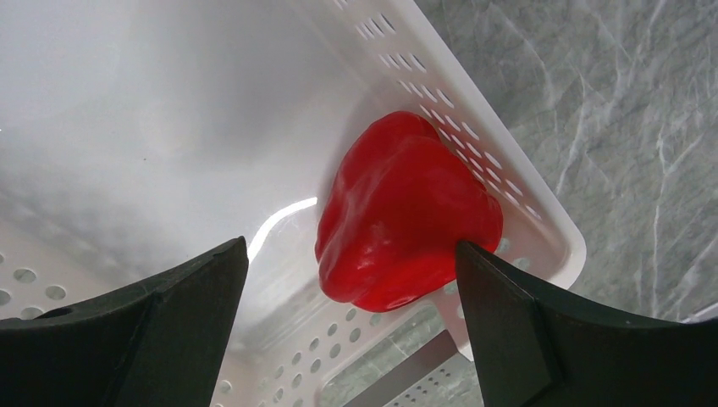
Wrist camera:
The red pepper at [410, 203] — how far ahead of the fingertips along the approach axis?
6 mm
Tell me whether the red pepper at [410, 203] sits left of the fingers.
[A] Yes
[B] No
[B] No
